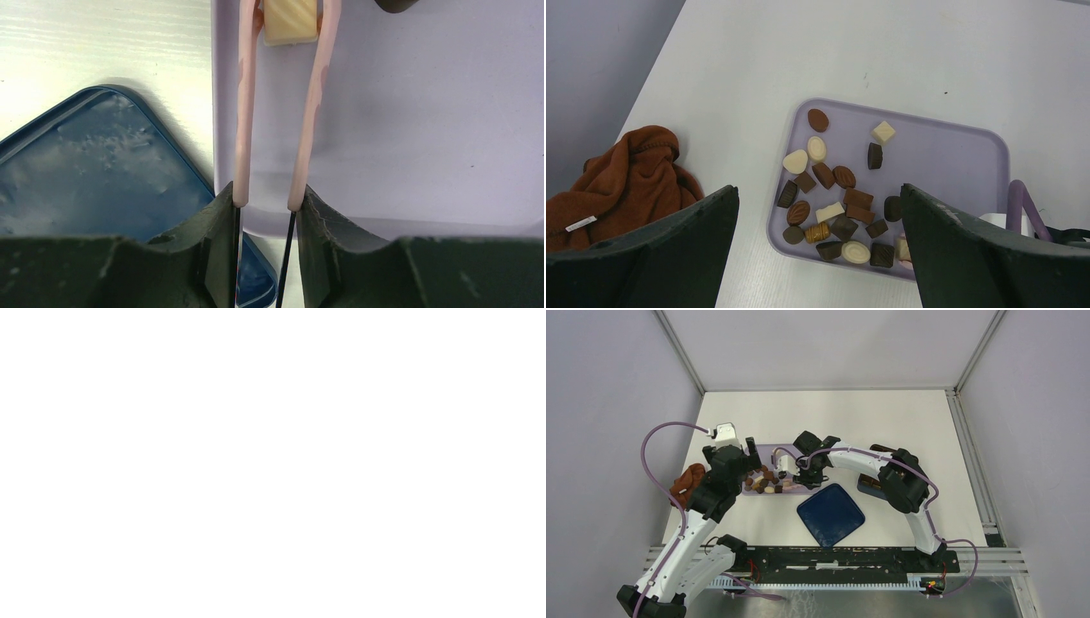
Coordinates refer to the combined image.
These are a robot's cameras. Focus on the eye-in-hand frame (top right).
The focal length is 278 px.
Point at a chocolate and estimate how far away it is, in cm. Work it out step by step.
Location: (834, 205)
Endpoints: (816, 217), (843, 206)
Size in pixels = sqrt((843 - 816)**2 + (217 - 206)**2) = 29 px
Actual size ~ 3.6 cm
Depth = focal length * actual size / size in pixels = 278 * 3.6 / 29 = 34.5 cm
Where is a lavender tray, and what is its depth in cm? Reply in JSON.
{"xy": [944, 154], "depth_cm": 39.2}
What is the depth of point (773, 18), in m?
0.464
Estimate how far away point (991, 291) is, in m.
0.070
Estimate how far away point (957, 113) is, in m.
0.415
